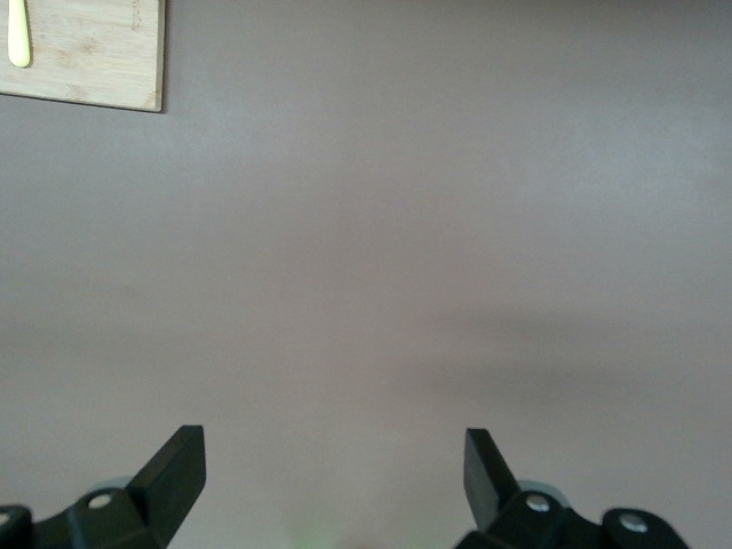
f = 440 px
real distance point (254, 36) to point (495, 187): 14.1 inches
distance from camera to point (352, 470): 25.5 inches
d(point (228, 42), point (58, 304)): 16.4 inches
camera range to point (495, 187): 22.7 inches
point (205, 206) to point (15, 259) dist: 10.6 inches
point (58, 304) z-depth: 23.7 inches
